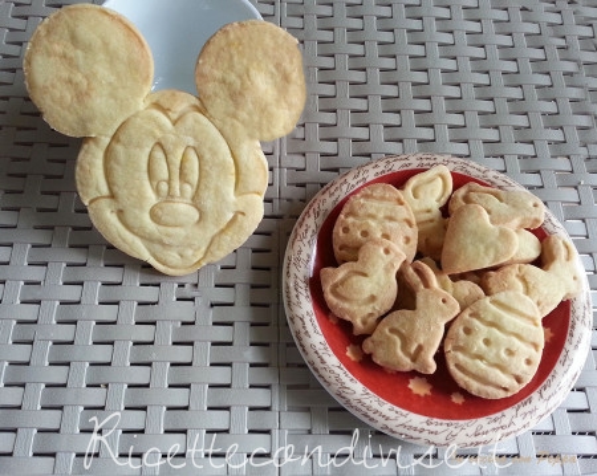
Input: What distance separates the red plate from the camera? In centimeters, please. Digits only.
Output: 56.7
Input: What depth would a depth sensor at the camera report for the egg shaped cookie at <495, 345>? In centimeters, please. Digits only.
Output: 55.4
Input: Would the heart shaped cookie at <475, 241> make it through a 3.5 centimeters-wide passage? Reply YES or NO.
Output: NO.
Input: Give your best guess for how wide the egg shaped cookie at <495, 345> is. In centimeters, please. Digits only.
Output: 5.8
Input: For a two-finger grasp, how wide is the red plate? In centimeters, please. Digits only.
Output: 19.0
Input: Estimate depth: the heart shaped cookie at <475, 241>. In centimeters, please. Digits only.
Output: 57.6
